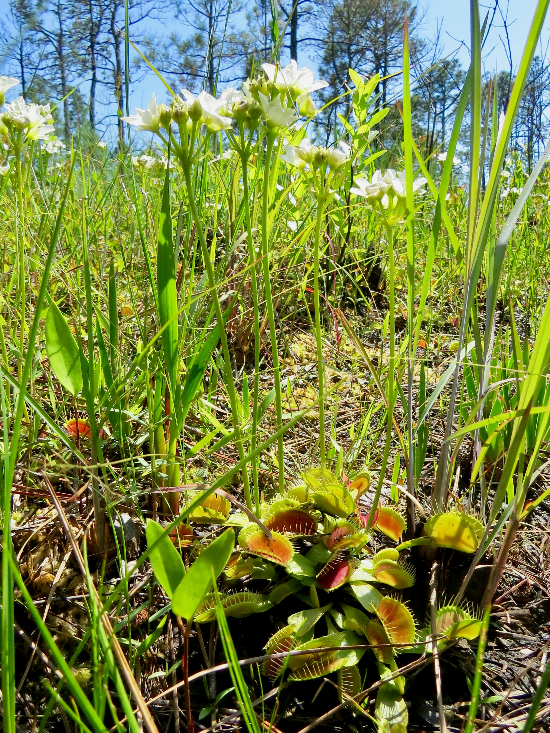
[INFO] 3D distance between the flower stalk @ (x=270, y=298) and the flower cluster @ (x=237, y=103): 10 cm
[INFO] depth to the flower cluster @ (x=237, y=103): 30 cm
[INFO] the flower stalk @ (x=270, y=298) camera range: 33 cm
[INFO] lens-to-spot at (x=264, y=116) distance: 30 cm
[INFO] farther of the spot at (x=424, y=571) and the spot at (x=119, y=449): the spot at (x=119, y=449)
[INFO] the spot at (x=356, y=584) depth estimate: 34 cm
